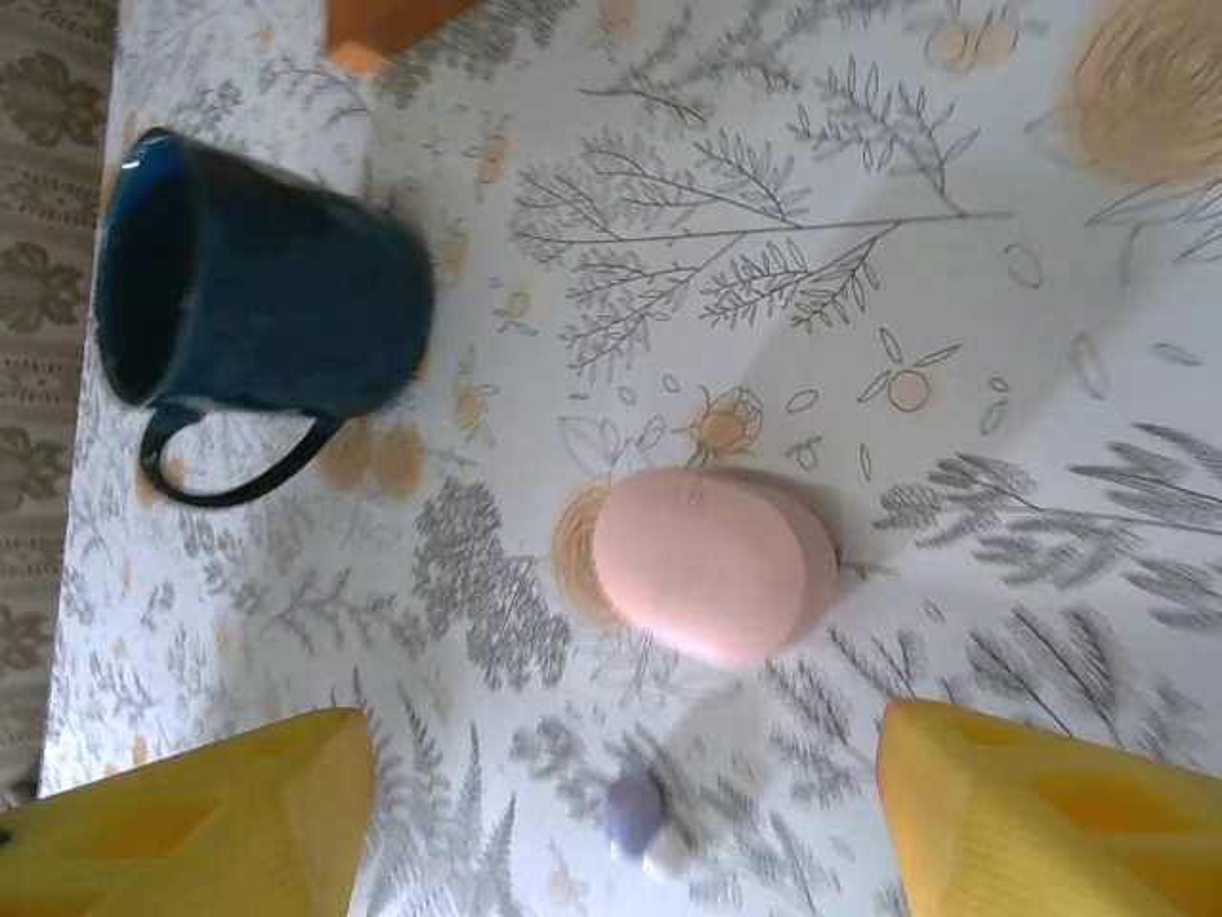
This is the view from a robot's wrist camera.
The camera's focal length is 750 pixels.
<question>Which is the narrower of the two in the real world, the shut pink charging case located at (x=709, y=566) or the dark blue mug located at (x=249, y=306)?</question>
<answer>The shut pink charging case.</answer>
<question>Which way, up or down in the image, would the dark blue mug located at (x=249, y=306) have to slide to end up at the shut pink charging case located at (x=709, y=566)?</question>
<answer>Down.</answer>
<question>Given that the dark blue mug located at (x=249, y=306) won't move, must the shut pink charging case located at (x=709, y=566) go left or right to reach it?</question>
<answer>Left.</answer>
